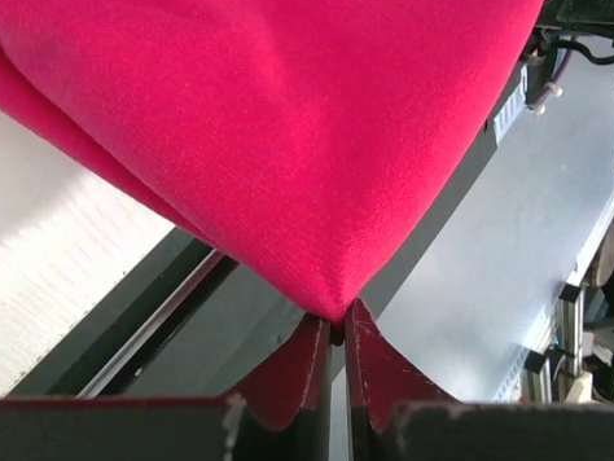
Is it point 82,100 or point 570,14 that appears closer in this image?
point 82,100

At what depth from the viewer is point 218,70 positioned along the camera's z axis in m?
0.135

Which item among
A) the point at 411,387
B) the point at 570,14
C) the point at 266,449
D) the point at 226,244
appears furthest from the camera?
the point at 570,14

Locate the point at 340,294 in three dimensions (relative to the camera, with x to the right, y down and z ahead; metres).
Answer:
(0.008, 0.016, 0.124)

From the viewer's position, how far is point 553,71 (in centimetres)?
47.9

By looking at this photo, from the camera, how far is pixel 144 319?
0.224m

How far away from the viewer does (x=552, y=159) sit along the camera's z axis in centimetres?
53.9

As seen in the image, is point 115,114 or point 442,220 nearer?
point 115,114

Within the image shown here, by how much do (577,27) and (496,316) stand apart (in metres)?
0.383

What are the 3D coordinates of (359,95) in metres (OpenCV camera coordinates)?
(0.015, -0.039, 0.148)

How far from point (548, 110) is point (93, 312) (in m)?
0.458

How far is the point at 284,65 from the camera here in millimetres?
147

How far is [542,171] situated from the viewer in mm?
525

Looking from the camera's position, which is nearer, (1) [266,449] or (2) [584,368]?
(1) [266,449]

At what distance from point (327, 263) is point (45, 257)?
0.117 meters

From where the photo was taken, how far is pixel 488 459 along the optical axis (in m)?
0.030

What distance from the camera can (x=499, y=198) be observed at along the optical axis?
462 mm

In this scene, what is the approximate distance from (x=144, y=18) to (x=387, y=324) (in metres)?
0.284

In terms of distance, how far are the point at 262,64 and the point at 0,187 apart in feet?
0.317

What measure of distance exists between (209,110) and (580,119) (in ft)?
1.873

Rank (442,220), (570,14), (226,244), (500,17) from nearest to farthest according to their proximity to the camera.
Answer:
1. (226,244)
2. (500,17)
3. (570,14)
4. (442,220)

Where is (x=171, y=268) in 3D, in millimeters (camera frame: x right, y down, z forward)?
(-60, 17, 228)

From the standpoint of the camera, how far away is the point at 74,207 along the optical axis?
0.190 m
